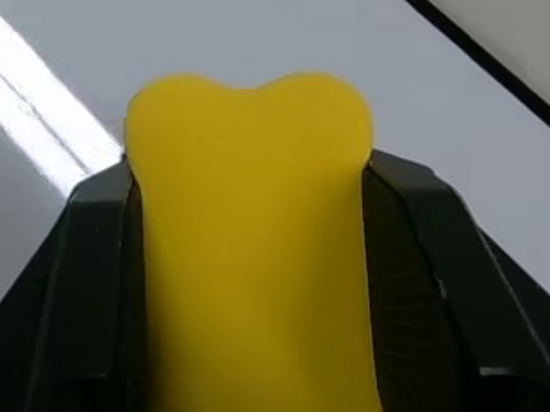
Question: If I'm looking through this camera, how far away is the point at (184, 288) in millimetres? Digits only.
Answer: 88

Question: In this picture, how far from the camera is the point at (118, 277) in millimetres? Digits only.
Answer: 70

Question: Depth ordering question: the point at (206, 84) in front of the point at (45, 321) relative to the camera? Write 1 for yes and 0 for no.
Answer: 0

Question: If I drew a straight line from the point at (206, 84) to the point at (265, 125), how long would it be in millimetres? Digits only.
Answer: 10

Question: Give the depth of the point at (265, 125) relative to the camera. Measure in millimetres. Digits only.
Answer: 94

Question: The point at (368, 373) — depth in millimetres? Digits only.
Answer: 89

